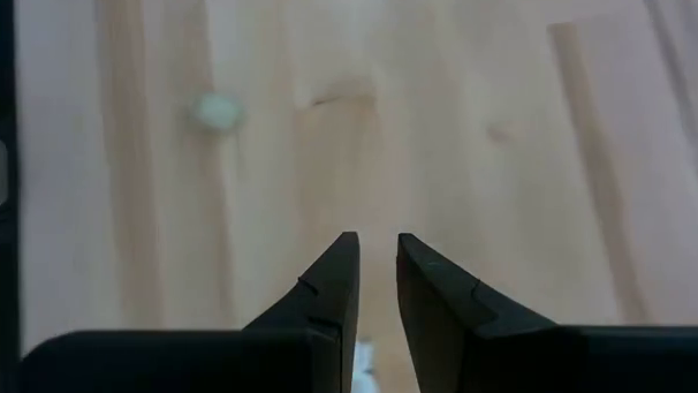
How far away from the viewer does the spot at pixel (x=695, y=25) sit?
[1] 8 cm
[2] 16 cm
[3] 4 cm
[4] 35 cm
[2] 16 cm
Estimate how far from the lens the spot at pixel (x=388, y=165) is.
[1] 19 cm
[2] 38 cm
[1] 19 cm
Judging from the image, how far is the spot at pixel (x=392, y=90) from the spot at pixel (x=388, y=165)?
4 cm
